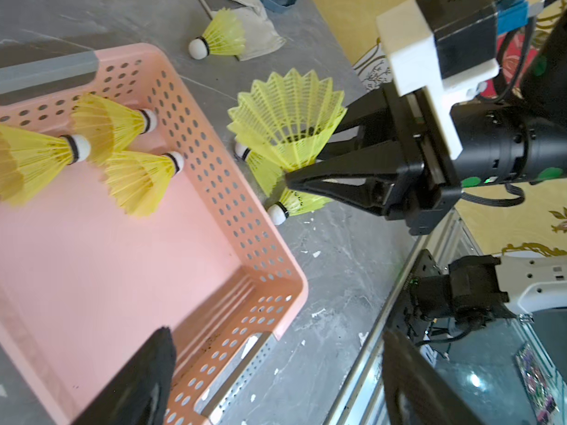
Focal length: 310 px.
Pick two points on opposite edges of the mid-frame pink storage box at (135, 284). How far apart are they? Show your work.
Real span: about 29.4 cm
Opposite edges: (2, 68), (218, 419)
Span in pixels = sqrt((218 - 2)^2 + (419 - 68)^2) = 412 px
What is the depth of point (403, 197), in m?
0.21
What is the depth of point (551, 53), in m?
0.18
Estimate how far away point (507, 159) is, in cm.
19.1
